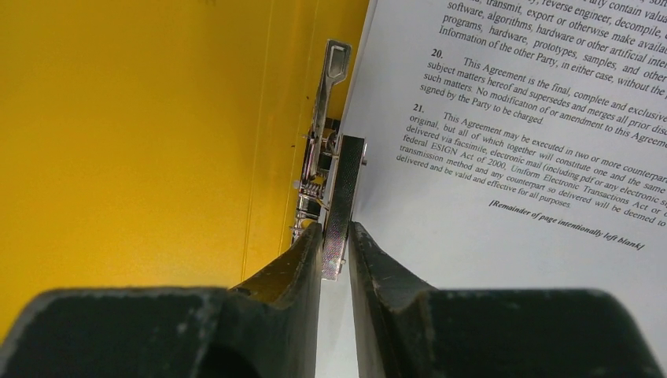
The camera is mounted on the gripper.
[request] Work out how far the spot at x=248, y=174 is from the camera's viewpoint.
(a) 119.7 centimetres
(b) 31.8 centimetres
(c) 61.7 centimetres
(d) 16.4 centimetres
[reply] d
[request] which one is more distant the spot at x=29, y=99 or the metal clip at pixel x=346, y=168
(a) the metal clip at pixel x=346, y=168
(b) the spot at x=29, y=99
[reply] b
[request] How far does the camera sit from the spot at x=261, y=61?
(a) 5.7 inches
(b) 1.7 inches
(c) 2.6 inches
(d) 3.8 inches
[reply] a
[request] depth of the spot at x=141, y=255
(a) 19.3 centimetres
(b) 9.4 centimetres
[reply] a
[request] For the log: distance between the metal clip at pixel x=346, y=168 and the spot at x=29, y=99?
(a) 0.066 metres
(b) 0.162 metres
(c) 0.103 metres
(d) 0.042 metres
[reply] b
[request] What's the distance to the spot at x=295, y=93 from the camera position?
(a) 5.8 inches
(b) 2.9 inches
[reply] a
